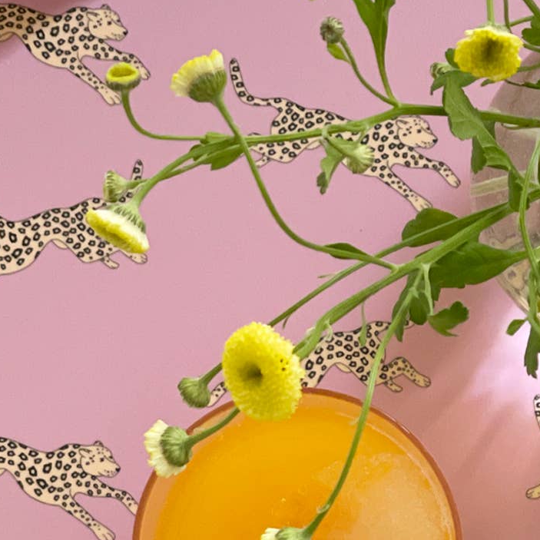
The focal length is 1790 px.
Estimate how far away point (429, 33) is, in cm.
51.0
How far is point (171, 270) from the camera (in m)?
0.508
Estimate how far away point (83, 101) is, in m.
0.512
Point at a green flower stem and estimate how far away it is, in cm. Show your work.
Pixel: (359, 422)
Opposite edges: (310, 535), (402, 303)
Size in the image = sqrt((402 - 310)^2 + (535 - 303)^2) = 250 px
Real size ≈ 4.7 cm
Depth = focal length * real size / size in the image = 1790 * 4.7 / 250 = 33.7 cm
